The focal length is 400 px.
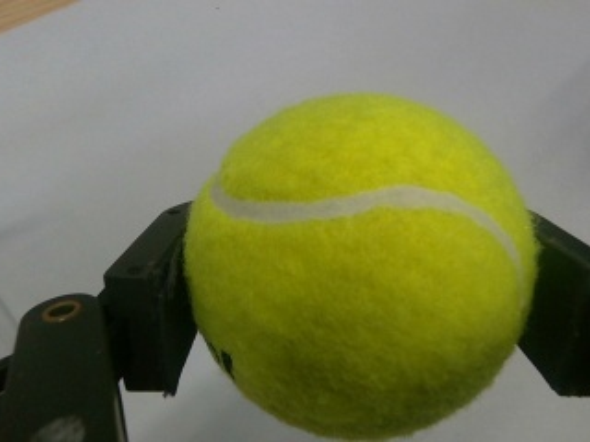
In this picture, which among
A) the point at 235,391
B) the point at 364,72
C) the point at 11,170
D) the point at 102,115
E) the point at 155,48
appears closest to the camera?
the point at 235,391

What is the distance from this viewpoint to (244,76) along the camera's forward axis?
0.268 metres

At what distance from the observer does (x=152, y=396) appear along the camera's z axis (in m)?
0.188

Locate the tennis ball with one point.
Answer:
(358, 262)

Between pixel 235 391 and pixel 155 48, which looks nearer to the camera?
pixel 235 391

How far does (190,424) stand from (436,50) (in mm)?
305

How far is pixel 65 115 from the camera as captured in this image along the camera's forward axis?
23.6 centimetres

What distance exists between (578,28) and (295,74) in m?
0.276

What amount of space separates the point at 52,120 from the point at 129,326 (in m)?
0.213

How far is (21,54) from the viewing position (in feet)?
0.808

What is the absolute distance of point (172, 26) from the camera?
27.3cm

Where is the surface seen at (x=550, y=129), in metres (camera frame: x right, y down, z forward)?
(0.196, -0.070, 0.301)

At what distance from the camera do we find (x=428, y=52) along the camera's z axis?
309 millimetres

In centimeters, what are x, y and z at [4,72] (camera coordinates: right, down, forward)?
(-17.3, -8.9, 24.0)

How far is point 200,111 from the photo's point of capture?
25.2cm

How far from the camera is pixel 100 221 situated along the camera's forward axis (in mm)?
216

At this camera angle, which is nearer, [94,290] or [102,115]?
[94,290]

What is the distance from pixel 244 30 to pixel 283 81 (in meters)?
0.050
